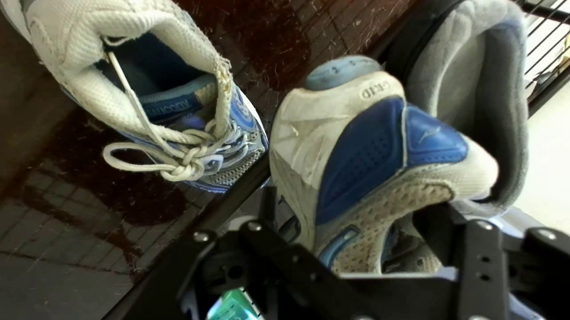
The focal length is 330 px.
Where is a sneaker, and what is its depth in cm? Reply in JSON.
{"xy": [129, 56], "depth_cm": 21.4}
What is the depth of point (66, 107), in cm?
26.6
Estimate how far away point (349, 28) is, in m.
0.370
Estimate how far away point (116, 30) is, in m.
0.156
